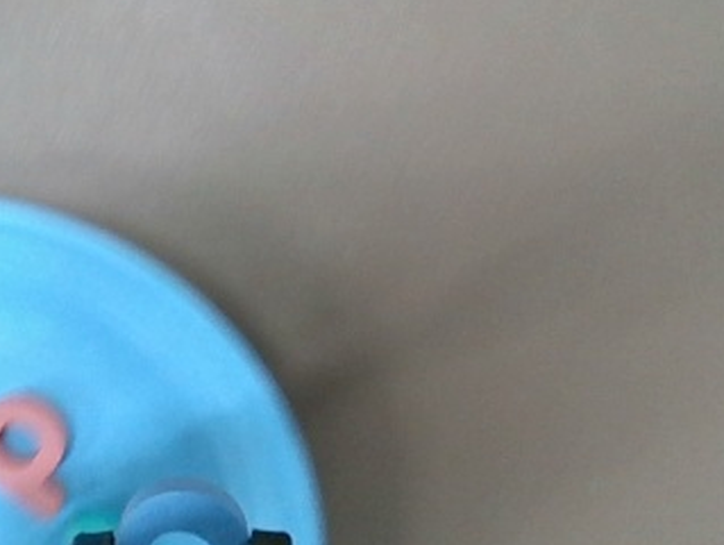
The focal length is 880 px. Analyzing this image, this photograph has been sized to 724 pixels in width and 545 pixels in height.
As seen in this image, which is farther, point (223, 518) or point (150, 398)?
point (150, 398)

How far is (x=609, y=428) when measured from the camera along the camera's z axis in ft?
0.874

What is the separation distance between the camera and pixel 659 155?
0.849 feet

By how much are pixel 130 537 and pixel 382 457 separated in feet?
0.385

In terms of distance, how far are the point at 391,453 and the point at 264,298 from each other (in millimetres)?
58

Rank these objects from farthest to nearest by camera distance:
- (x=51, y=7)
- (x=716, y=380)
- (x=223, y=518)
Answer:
(x=716, y=380) > (x=51, y=7) > (x=223, y=518)

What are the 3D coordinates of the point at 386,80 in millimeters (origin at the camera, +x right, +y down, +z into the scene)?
(6, -52, 240)

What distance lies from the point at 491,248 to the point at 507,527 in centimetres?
8.2

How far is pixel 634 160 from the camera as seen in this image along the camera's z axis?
257 mm

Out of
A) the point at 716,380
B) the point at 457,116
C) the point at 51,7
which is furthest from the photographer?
the point at 716,380

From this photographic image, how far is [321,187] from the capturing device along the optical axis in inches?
9.48

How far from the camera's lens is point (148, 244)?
0.765 feet

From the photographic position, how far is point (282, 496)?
23.2cm

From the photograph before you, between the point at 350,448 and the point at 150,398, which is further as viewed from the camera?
the point at 350,448

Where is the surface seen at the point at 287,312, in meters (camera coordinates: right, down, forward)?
(-0.021, 0.011, 0.243)

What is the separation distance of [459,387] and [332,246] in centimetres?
5.4

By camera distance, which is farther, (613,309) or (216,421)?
(613,309)

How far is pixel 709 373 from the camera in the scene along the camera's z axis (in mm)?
270

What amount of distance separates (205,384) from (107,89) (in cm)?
8.2

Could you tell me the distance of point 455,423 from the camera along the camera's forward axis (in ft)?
0.844

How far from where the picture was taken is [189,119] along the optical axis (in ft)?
0.758

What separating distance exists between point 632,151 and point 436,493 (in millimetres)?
111

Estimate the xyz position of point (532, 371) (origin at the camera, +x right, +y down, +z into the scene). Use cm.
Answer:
(4.7, 2.8, 26.0)
